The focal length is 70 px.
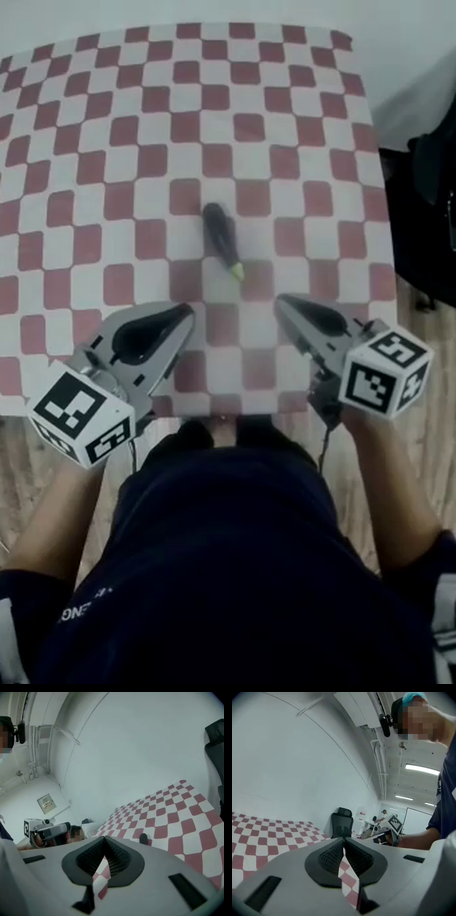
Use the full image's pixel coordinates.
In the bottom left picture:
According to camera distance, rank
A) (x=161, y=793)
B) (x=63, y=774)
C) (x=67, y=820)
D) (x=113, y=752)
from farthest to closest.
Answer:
1. (x=67, y=820)
2. (x=63, y=774)
3. (x=113, y=752)
4. (x=161, y=793)

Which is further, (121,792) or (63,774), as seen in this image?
(63,774)

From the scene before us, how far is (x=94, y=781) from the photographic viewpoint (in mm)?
1084

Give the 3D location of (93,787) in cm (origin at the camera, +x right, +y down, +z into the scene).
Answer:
(-34.3, -30.7, 116.9)

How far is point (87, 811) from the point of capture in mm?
1758

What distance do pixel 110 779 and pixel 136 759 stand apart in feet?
1.38

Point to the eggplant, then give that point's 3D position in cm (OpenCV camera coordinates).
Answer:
(144, 838), at (15.9, 16.7, 29.9)

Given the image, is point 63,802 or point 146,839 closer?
point 146,839

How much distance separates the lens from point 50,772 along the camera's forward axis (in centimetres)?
176.0

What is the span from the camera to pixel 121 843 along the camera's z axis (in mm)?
79

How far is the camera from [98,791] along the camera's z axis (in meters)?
1.16

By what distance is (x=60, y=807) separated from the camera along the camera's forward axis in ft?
6.04

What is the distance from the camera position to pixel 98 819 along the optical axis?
1666mm

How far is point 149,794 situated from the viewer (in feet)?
2.50

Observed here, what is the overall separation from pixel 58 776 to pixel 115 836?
237.8 cm

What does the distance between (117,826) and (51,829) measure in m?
0.56

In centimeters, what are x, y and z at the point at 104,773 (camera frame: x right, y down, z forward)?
(-10.1, -43.6, 91.4)

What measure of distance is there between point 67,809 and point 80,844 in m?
2.41
